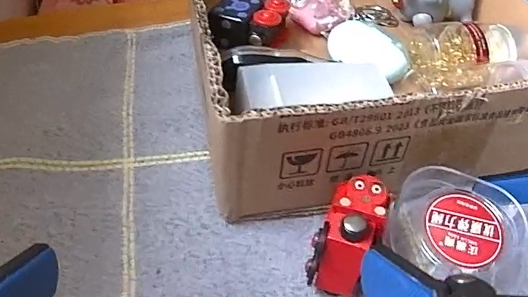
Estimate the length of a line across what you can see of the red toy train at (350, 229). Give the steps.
True size ≈ 5.9 cm
Endpoints: (325, 292), (372, 176)
Size in the image = √((372 − 325)² + (292 − 176)²) = 125 px
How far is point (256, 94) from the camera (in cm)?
24.3
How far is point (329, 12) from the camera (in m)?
0.338
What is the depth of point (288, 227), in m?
0.252
